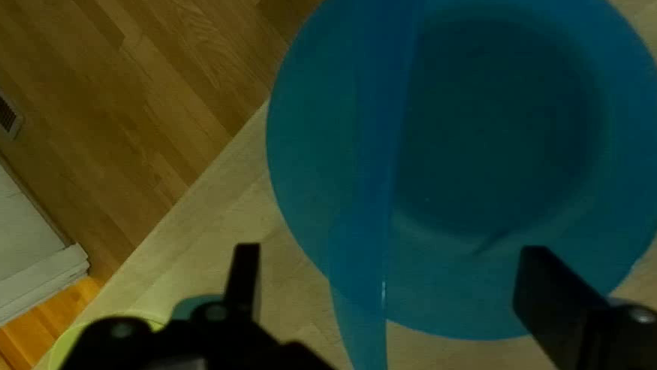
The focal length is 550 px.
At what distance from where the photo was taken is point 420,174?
220 millimetres

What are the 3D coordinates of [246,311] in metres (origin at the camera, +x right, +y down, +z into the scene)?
(-0.019, 0.029, 0.123)

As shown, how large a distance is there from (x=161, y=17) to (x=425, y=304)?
51.61 inches

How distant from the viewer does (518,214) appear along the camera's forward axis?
209mm

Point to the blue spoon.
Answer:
(378, 156)

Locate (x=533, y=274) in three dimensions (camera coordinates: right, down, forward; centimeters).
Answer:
(5.6, 2.5, 15.6)

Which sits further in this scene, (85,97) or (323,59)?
(85,97)

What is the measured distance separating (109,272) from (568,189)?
178.4 cm

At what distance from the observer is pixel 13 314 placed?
1578mm

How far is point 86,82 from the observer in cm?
152.6

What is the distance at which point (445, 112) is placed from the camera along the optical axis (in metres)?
0.21

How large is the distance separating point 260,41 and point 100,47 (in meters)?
0.51

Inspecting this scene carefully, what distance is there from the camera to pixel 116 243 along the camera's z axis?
169.8 centimetres

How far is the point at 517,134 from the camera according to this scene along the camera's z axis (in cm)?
20.0

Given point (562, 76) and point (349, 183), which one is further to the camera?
point (349, 183)

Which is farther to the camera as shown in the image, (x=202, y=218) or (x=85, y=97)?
(x=85, y=97)

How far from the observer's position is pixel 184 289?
0.994ft

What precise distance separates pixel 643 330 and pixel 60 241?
1.95 meters
